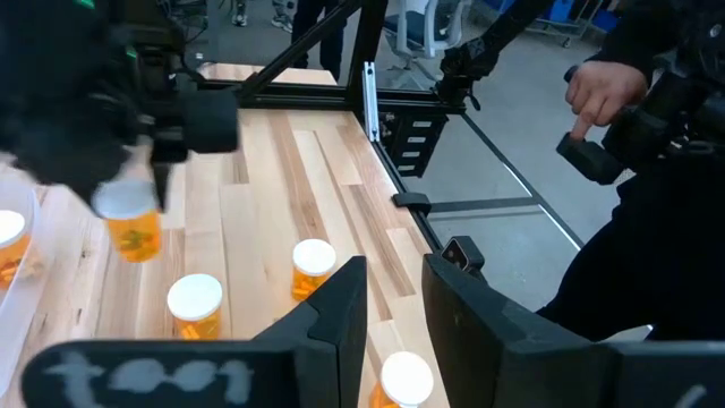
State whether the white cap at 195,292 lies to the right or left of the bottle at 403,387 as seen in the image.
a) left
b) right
a
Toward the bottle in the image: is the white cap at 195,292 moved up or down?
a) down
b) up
a
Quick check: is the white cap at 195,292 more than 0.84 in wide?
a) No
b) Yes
b
